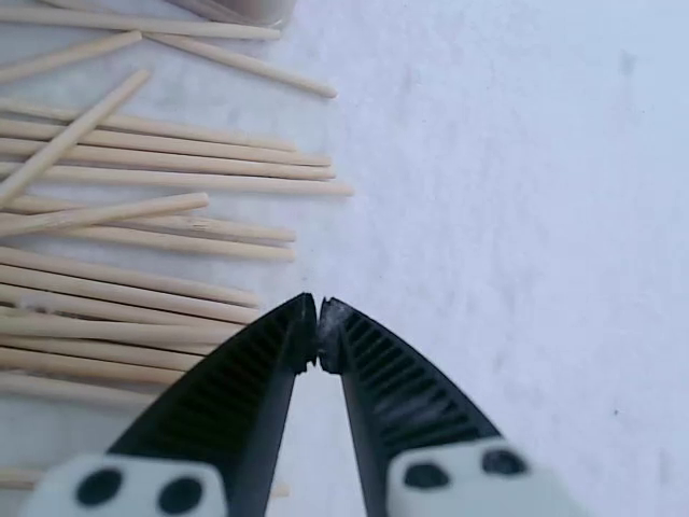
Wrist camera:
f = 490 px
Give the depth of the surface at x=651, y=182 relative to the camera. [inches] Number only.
11.0
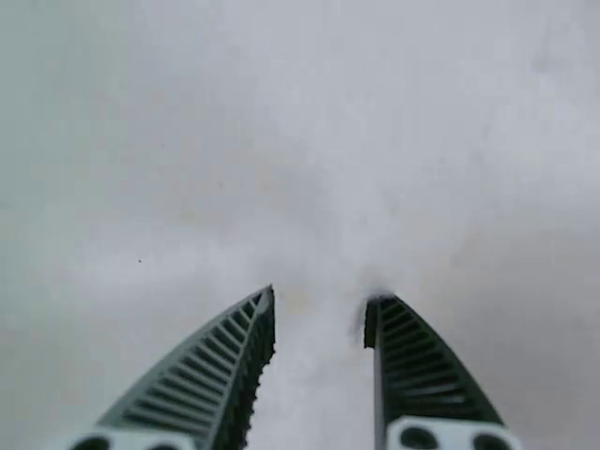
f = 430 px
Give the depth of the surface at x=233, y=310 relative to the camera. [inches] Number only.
4.6
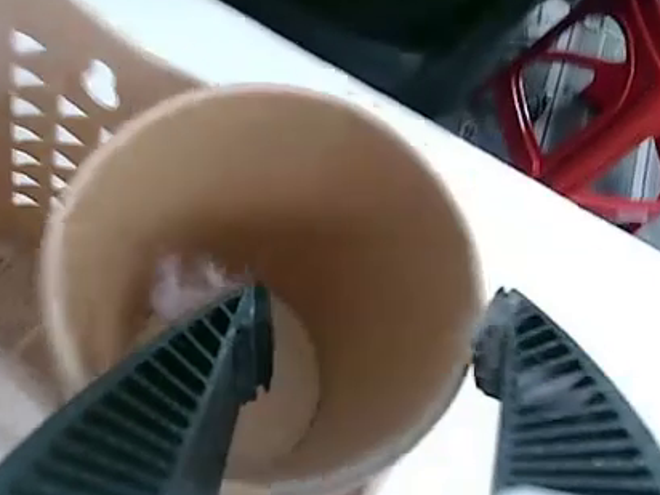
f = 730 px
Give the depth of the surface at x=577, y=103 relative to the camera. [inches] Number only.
51.2
